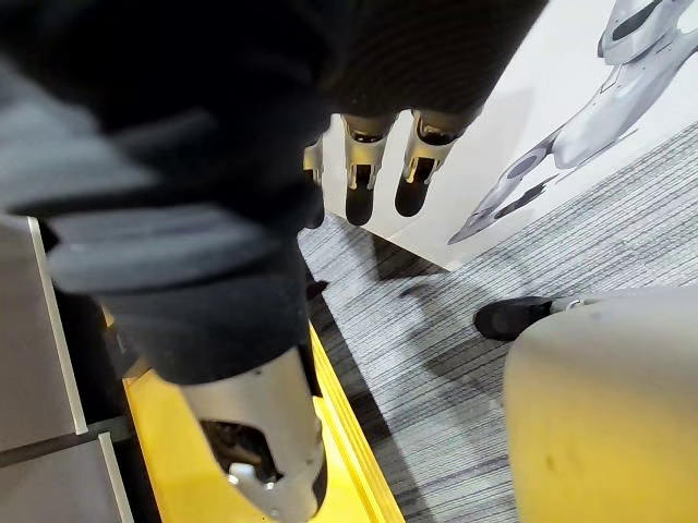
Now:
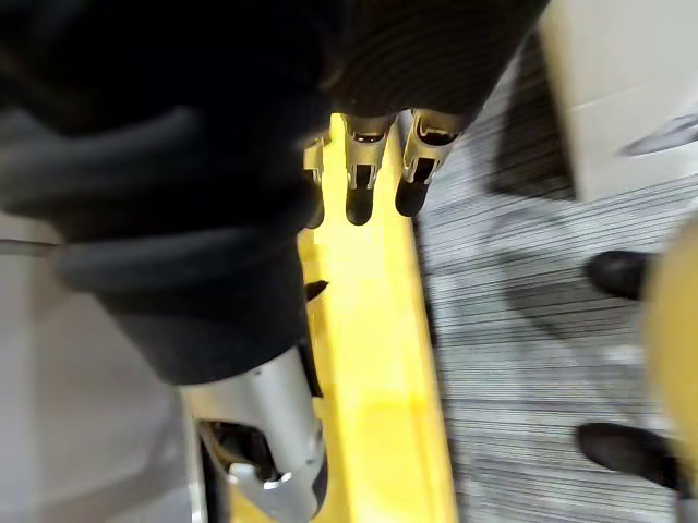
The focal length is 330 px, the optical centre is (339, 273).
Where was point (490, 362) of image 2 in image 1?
[438, 434]
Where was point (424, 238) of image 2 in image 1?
[344, 331]
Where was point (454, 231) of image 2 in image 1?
[365, 319]
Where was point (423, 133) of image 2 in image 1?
on the gripper
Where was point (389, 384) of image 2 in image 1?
[344, 502]
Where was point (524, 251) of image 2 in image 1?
[426, 322]
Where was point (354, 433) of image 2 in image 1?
out of view
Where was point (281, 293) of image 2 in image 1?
on the gripper
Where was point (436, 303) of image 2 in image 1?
[374, 390]
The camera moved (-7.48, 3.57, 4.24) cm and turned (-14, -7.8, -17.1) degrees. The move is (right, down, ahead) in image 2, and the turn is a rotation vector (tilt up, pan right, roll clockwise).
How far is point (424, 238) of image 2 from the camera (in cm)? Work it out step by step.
Same point in image 1: (344, 331)
Lens distortion: small
With the camera's turn undone = (344, 331) rotated by (14, 7.8, 17.1) degrees = (383, 257)
Disparity in x = 383 - 424 = -41 px
Pixels from centre = 383 - 339 = 44 px
Depth = (focal length * move right - pixels from centre * move ahead) / disparity = (330 * (-7.48) - 44 * 4.24) / (-41) = (-2468.4 - 186.56) / (-41) = -2654.96 / (-41) = 64.8 cm
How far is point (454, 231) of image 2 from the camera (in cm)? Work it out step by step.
Same point in image 1: (365, 319)
Lens distortion: small
With the camera's turn undone = (365, 319) rotated by (14, 7.8, 17.1) degrees = (407, 252)
Disparity in x = 407 - 454 = -47 px
Pixels from centre = 407 - 339 = 68 px
Depth = (focal length * move right - pixels from centre * move ahead) / disparity = (330 * (-7.48) - 68 * 4.24) / (-47) = (-2468.4 - 288.32) / (-47) = -2756.72 / (-47) = 58.7 cm
